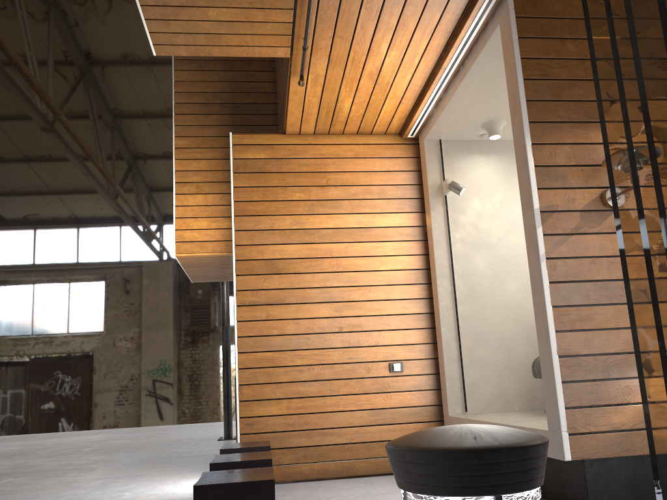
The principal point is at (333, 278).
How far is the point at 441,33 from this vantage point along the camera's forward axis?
3.89 m

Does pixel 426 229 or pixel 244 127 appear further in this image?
pixel 244 127

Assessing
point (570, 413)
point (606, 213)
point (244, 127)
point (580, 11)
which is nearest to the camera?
point (570, 413)

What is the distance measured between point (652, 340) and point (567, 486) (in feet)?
9.63

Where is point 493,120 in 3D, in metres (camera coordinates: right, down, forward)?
(1.36, -1.35, 4.92)

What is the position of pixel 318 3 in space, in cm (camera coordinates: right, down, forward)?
(-9, -170, 355)

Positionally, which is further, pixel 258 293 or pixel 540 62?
pixel 258 293

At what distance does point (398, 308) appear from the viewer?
16.8 feet

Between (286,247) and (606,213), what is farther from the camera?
(286,247)

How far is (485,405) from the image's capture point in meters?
4.87

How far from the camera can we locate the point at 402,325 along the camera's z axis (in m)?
5.09

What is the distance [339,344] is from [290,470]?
112 centimetres

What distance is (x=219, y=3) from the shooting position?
346 centimetres

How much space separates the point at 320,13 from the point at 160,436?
30.4 ft

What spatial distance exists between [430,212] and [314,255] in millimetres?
1100

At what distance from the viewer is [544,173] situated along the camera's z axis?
10.7 ft

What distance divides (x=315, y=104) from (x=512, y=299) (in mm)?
2385

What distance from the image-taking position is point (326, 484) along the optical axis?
4614 millimetres

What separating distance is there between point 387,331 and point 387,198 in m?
1.22

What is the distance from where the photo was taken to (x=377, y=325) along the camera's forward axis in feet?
16.6

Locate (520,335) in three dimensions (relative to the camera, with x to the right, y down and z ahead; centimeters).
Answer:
(163, 49, 502)

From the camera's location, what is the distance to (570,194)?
3.25m

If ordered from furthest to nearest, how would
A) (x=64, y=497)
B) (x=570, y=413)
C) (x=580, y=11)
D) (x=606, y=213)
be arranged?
1. (x=64, y=497)
2. (x=580, y=11)
3. (x=606, y=213)
4. (x=570, y=413)
